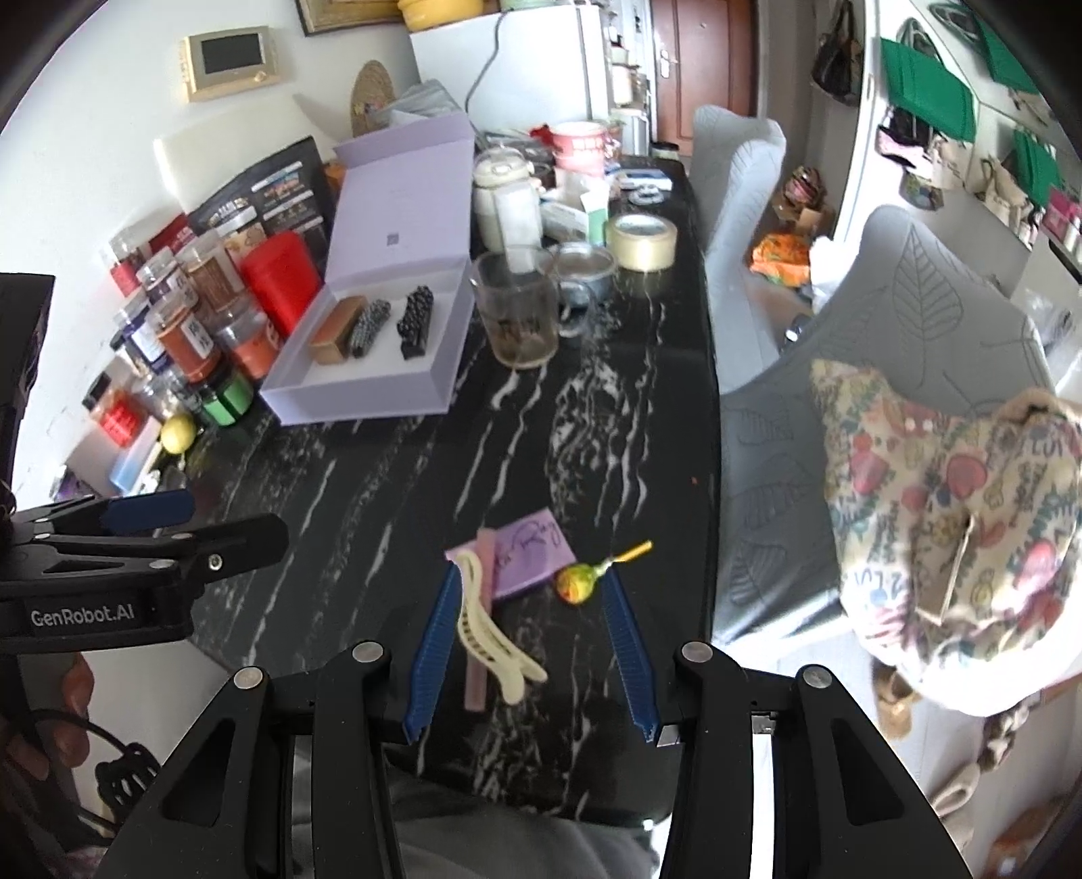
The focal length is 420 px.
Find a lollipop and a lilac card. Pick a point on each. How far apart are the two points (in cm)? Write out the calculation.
Lollipop: at (576, 581), depth ≈ 28.0 cm
Lilac card: at (531, 548), depth ≈ 30.8 cm
Offset across the image ≈ 3.6 cm
Depth offset = 30.8 - 28.0 = 2.8 cm
Straight-line distance = √(offset across the image² + depth offset²) = √(3.6² + 2.8²) = 4.6 cm
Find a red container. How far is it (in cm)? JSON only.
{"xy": [279, 272], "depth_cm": 44.6}
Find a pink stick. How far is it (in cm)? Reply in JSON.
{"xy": [475, 700], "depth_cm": 25.3}
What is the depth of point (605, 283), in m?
0.447
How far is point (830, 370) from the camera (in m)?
0.322
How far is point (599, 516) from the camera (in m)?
0.334
